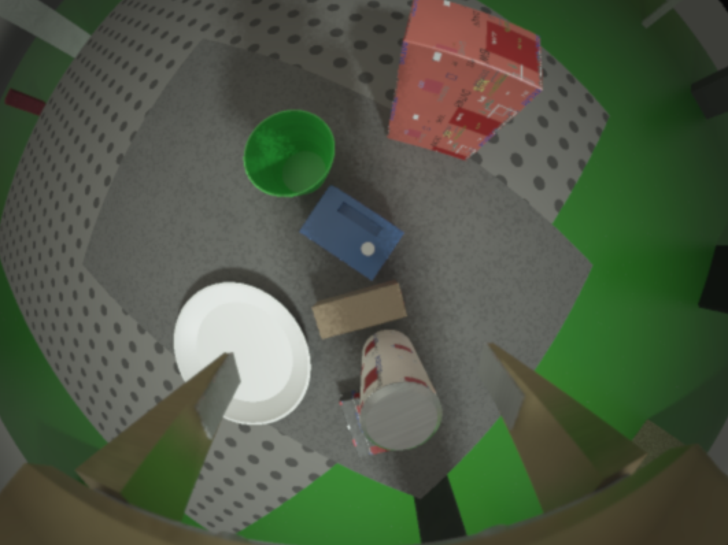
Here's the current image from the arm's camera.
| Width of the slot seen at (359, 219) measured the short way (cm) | 1.0 centimetres |
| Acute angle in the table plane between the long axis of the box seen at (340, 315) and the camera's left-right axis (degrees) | 16 degrees |
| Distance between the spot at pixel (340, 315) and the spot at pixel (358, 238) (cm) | 7.1 centimetres |
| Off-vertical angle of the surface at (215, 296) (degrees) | 51 degrees |
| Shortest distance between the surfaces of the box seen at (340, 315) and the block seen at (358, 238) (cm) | 1.0 centimetres |
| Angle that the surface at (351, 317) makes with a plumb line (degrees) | 90 degrees |
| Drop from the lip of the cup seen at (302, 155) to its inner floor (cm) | 6.5 centimetres |
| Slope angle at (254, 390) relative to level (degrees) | 0 degrees |
